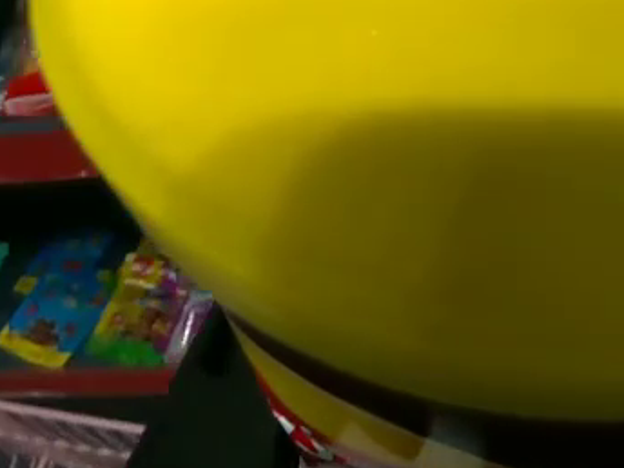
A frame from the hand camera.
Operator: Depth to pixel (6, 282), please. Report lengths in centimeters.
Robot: 91 centimeters
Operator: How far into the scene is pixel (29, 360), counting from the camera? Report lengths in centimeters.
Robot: 81 centimeters
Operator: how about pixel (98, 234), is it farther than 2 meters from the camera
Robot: no
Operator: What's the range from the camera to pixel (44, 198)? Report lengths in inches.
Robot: 38 inches
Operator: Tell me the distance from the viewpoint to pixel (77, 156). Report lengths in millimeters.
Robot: 488 millimeters
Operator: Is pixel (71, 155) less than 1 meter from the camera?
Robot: yes
